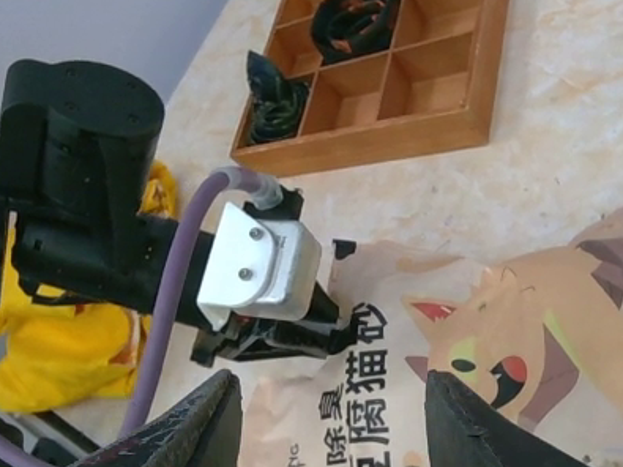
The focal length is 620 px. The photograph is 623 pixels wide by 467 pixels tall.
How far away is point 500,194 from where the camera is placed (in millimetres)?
498

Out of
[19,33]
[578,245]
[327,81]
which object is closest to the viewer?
[578,245]

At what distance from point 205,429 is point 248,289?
0.549ft

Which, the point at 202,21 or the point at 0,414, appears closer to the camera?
the point at 0,414

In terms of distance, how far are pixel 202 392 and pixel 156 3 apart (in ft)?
2.974

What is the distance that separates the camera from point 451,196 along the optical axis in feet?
1.722

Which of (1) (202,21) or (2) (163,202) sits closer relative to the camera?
(2) (163,202)

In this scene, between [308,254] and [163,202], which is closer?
[308,254]

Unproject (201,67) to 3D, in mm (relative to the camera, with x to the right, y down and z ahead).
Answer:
(-149, -225, 880)

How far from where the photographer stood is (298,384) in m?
0.411

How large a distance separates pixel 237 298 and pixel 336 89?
1.367 ft

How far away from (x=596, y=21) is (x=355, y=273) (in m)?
0.324

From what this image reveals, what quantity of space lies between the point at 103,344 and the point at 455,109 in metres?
0.406

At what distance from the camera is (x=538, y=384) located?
12.96 inches

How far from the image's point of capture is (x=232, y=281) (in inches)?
10.91

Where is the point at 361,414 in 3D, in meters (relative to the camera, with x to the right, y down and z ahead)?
(0.030, 0.106, 0.353)

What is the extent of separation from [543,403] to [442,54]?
35.3 centimetres

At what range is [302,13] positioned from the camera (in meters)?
0.745

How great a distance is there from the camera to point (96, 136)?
28.5cm

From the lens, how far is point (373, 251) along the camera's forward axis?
1.395 ft

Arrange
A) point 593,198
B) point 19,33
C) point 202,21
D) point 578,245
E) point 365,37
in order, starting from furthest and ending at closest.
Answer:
point 202,21 > point 19,33 > point 365,37 > point 593,198 > point 578,245

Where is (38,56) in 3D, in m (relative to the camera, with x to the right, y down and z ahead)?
(-0.342, -0.221, 0.823)

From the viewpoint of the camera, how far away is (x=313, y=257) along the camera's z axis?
0.290 meters
